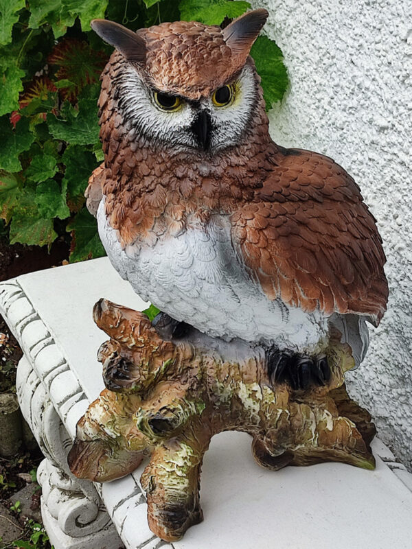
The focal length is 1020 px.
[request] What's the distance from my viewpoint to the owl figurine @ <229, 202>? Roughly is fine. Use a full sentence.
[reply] Relative to the camera, the owl figurine @ <229, 202> sits at a depth of 92 centimeters.
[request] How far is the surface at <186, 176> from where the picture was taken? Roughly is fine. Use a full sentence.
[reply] The estimated depth of the surface at <186, 176> from the camera is 90 centimeters.
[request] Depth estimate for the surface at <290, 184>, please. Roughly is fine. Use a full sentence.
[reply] Along the camera's viewing axis, the surface at <290, 184> is 93 centimeters out.
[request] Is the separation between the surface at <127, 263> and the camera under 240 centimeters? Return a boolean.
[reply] true
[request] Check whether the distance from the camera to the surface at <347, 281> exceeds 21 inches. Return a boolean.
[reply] true
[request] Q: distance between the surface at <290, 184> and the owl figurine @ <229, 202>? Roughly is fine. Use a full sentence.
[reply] Measured in 3D, the distance from the surface at <290, 184> to the owl figurine @ <229, 202> is 6 centimeters.
